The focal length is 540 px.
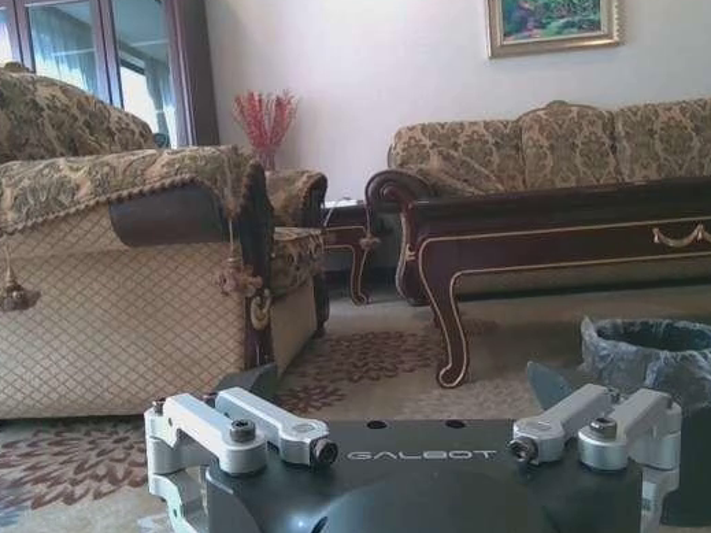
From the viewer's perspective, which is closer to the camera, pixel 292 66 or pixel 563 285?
pixel 563 285

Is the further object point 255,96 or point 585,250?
point 255,96

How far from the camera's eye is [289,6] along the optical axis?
11.031ft

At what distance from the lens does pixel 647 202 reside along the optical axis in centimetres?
131.4

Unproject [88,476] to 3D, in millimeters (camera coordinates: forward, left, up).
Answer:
(1125, 542, -426)

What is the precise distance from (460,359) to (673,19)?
2909 mm

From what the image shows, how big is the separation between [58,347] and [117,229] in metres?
0.38

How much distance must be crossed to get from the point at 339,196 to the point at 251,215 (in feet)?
7.20

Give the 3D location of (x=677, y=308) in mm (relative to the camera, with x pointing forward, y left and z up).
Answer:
(2031, -1244, -165)

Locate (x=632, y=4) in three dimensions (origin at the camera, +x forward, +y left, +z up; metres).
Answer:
(3.120, -1.668, 1.578)

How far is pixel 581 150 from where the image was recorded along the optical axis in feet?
9.72

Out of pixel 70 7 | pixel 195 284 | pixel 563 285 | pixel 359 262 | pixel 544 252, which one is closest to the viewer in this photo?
pixel 195 284

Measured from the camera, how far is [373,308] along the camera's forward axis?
2590 millimetres

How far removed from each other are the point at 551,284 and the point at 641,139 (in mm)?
1140

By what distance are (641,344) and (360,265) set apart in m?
1.80

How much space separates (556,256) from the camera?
136.9 cm

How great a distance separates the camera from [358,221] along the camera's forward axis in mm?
2649

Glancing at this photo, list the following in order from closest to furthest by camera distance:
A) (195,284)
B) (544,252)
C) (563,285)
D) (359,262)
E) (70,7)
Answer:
1. (195,284)
2. (544,252)
3. (563,285)
4. (359,262)
5. (70,7)

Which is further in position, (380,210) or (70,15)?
(70,15)

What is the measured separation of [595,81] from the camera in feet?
10.50

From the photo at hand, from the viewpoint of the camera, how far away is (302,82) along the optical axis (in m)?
3.41

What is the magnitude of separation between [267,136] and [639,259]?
247.9cm

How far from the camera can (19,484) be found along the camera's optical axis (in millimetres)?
1120
